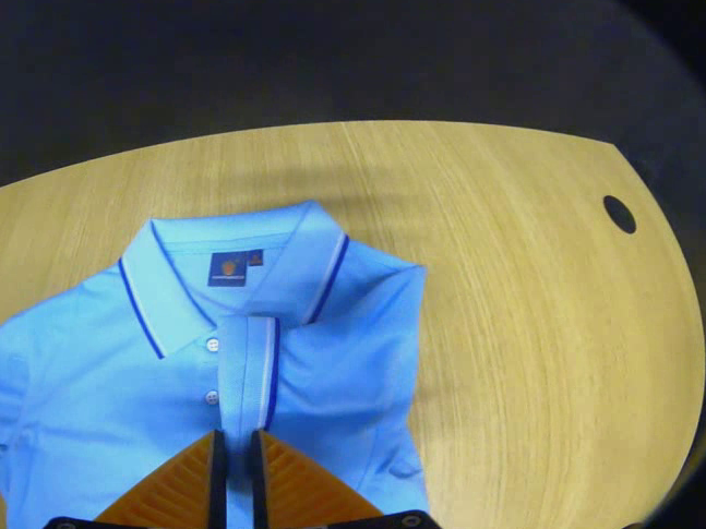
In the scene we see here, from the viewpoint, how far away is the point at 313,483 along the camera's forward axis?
0.320 feet

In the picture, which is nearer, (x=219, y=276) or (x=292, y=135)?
(x=219, y=276)

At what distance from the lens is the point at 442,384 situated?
0.22 m

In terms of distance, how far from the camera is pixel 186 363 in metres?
0.20

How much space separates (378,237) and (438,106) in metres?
0.20

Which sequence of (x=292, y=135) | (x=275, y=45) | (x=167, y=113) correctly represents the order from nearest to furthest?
(x=275, y=45)
(x=167, y=113)
(x=292, y=135)

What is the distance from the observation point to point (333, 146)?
334 mm

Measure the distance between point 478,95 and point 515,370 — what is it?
0.30m

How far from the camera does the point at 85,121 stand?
248 millimetres

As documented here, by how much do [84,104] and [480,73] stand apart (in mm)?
396

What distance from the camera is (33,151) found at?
250 millimetres

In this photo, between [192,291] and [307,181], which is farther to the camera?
[307,181]

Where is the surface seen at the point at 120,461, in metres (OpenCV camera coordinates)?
(-0.136, 0.147, 0.153)

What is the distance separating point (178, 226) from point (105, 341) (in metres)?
0.12

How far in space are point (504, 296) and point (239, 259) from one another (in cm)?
21.2

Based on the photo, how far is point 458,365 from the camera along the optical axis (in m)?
0.23

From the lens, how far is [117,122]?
267mm

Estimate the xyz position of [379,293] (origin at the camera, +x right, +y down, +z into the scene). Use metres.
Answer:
(0.019, 0.023, 0.243)

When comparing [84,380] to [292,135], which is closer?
[84,380]

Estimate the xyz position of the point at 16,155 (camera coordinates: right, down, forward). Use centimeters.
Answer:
(-36.5, -15.9, 24.4)

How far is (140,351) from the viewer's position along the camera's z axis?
19.6cm

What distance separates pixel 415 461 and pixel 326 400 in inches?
2.97

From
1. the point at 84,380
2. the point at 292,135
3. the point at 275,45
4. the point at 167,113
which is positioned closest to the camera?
the point at 84,380
